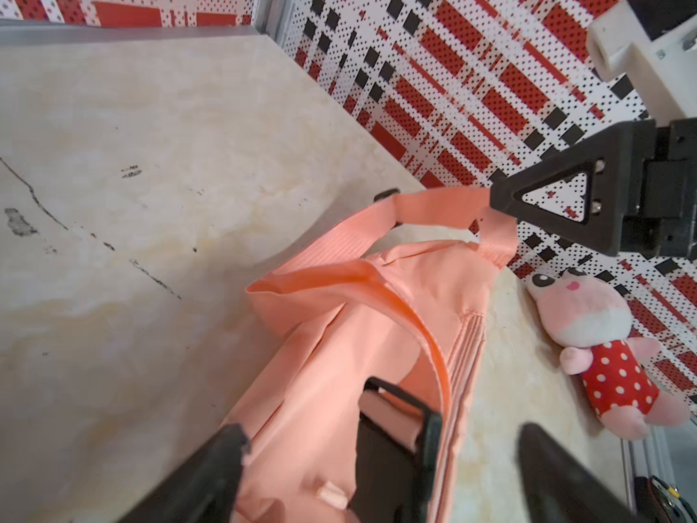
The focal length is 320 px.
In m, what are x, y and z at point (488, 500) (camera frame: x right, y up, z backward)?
(0.117, -0.187, -0.255)

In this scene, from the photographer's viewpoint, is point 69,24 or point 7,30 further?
point 69,24

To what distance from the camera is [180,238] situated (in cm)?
25.9

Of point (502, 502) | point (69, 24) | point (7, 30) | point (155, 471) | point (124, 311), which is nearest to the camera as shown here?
point (155, 471)

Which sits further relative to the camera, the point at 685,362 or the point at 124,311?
the point at 685,362

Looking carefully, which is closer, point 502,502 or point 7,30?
point 502,502

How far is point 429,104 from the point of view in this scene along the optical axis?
0.467 meters

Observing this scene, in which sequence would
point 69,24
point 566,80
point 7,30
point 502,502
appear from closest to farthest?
point 502,502, point 7,30, point 69,24, point 566,80

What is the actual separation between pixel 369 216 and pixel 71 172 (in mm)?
225

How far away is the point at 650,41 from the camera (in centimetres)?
15.8

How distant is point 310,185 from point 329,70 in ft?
0.897

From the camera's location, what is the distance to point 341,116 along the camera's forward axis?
46.1 cm

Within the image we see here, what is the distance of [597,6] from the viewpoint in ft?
1.059

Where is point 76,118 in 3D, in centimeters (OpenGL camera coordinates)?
(-21.4, 10.7, -27.5)

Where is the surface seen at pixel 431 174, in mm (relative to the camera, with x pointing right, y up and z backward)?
(140, 136, -518)

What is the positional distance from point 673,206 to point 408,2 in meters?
0.417

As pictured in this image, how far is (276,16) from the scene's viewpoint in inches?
19.80

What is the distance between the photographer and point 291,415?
201 mm

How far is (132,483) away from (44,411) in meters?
0.057

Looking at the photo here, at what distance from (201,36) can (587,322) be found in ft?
1.895

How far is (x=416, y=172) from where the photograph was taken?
20.90 inches

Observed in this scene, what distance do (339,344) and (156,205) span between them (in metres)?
0.178

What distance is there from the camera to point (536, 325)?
1.353ft
